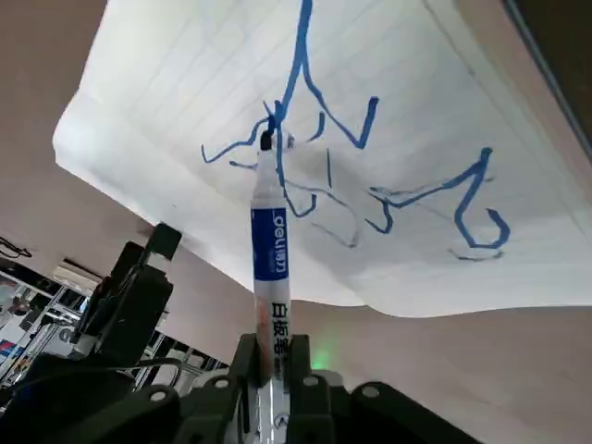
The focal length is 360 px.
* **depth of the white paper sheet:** 13.8 centimeters
